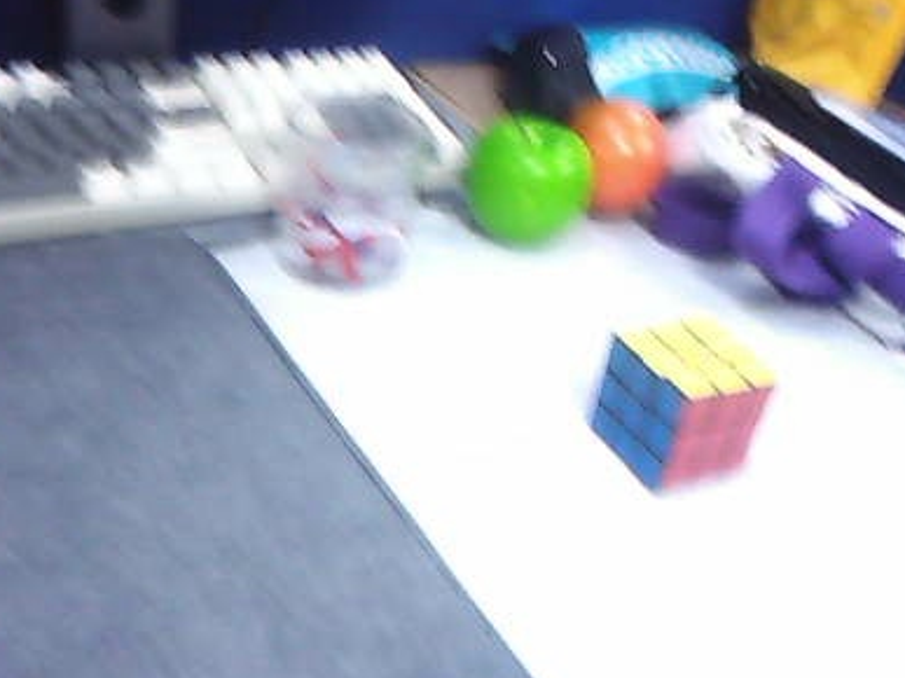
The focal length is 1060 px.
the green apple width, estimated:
8 centimeters
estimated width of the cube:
7 centimeters
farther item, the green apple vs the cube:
the green apple
